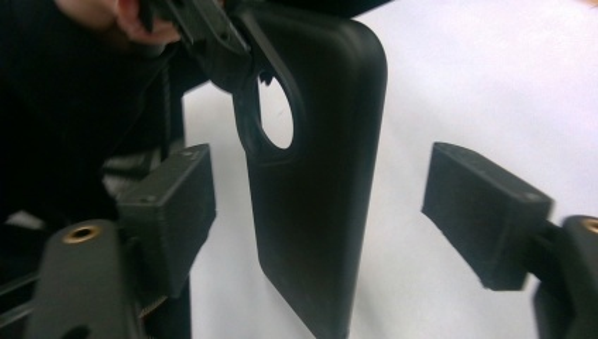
Of the spot at <470, 178> and the spot at <538, 120>, the lower depth value goes to the spot at <470, 178>.
Between the spot at <453, 82> and the spot at <563, 108>, the greater distance from the camera belongs to the spot at <453, 82>.
When the spot at <351, 60> and the spot at <413, 86> are compared by distance to the camera, the closer is the spot at <351, 60>.
Along the camera's viewing axis, the spot at <578, 26> is 0.32 m out.
As the crow flies, the spot at <538, 120> to the spot at <453, 82> is 0.09 m.
The spot at <413, 86> lies at a distance from the spot at <563, 108> of about 0.13 m.
A string stretched from the spot at <578, 26> to the spot at <470, 178> would measure 0.38 m.
